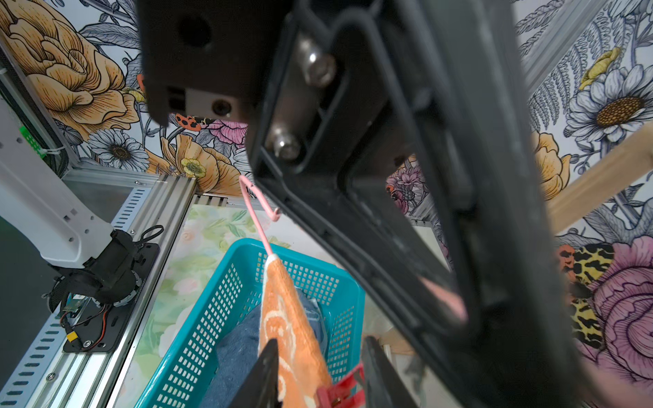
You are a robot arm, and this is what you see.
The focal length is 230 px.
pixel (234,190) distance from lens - 0.670m
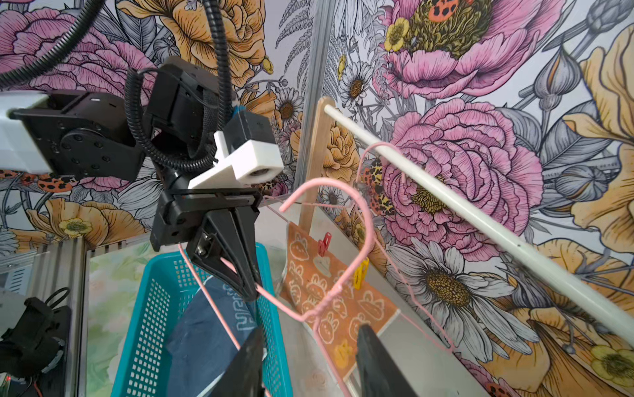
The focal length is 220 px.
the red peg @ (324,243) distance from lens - 0.415m
